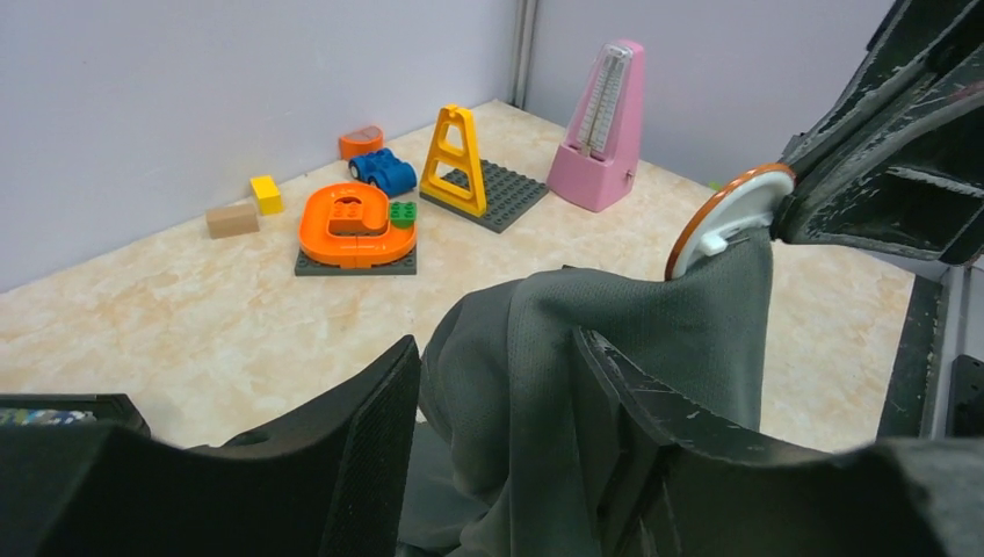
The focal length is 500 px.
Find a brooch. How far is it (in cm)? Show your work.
Location: (728, 214)
Edge pixels: (674, 246), (795, 177)
Apparent size = √((795 - 674)² + (246 - 177)²) = 139 px
True size ≈ 3.7 cm
Distance = focal length × true size / apparent size = 500 × 3.7 / 139 = 13.3 cm
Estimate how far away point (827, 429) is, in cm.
44.5
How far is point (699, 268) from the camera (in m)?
0.129
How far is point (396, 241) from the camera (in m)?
0.567
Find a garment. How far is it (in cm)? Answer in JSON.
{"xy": [641, 323], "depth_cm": 13.4}
